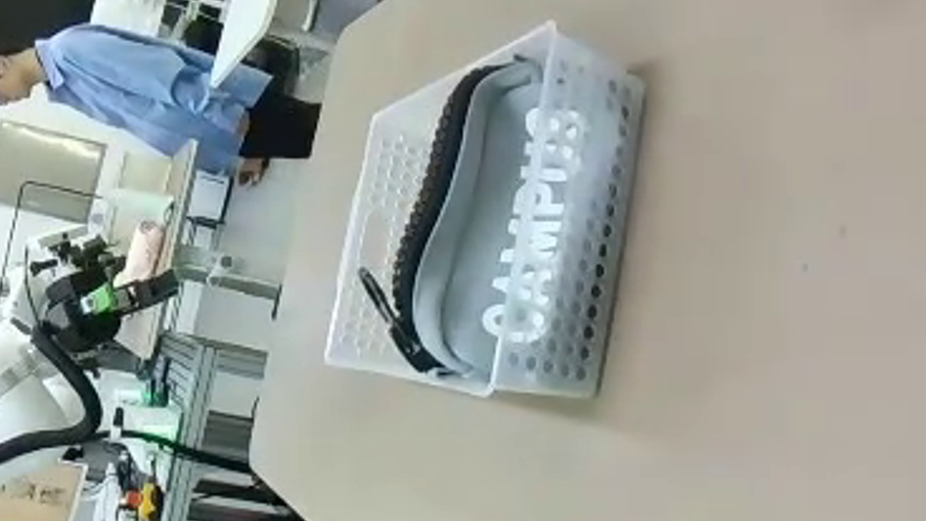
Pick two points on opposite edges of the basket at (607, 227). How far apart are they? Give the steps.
Actual span: about 21.2 cm
Edge pixels: (460, 388), (515, 40)
Apparent span = sqrt((515 - 460)^2 + (388 - 40)^2) = 352 px
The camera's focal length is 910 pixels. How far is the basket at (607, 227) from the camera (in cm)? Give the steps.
Depth = focal length * actual span / apparent span = 910 * 21.2 / 352 = 54.8 cm
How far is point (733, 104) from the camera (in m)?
0.433
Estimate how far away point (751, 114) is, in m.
0.418
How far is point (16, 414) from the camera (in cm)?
106.9
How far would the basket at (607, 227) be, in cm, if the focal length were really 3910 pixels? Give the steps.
Depth = focal length * actual span / apparent span = 3910 * 21.2 / 352 = 235.5 cm
